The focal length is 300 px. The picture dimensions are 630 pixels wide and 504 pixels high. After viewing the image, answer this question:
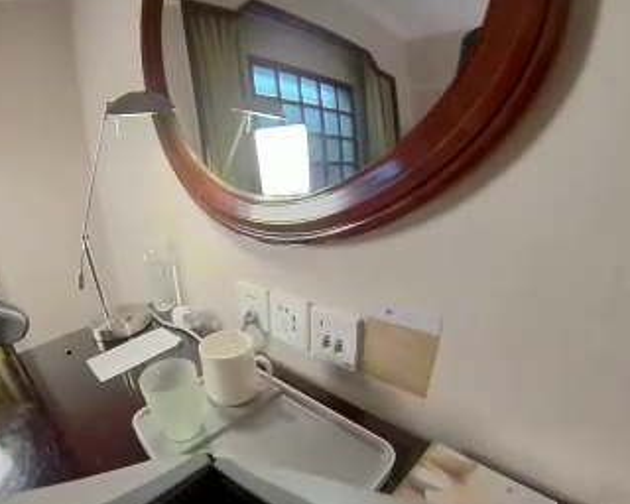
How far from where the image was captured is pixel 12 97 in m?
0.78

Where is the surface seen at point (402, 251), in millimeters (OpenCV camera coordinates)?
(106, -2, 376)

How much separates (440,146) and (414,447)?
360 mm

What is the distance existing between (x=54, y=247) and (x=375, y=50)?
1.36m

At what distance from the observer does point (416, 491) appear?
0.920 feet

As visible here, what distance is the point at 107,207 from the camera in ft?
3.62

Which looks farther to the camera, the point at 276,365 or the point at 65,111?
the point at 65,111

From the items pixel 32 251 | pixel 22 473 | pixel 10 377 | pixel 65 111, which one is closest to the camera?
pixel 22 473

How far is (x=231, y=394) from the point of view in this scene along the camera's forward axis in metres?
0.39

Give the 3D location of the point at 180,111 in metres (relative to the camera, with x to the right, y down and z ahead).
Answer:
(-0.274, -0.323, 0.589)

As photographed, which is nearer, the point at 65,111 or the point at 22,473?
the point at 22,473

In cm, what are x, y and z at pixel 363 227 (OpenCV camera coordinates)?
(5.9, -3.0, 37.9)

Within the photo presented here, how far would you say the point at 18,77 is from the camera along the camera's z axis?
786 millimetres

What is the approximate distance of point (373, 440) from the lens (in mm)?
342

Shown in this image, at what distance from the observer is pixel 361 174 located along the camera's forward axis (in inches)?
14.53

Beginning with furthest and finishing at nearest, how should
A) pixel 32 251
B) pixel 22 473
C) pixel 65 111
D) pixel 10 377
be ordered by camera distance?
pixel 65 111
pixel 32 251
pixel 10 377
pixel 22 473

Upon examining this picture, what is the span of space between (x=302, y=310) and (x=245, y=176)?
247mm

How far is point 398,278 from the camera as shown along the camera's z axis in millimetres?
385

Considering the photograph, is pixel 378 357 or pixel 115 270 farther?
pixel 115 270

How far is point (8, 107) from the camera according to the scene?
769mm

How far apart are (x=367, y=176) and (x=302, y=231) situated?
12.3 cm

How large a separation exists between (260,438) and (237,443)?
0.03m

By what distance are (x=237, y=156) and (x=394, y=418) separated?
49.0 cm
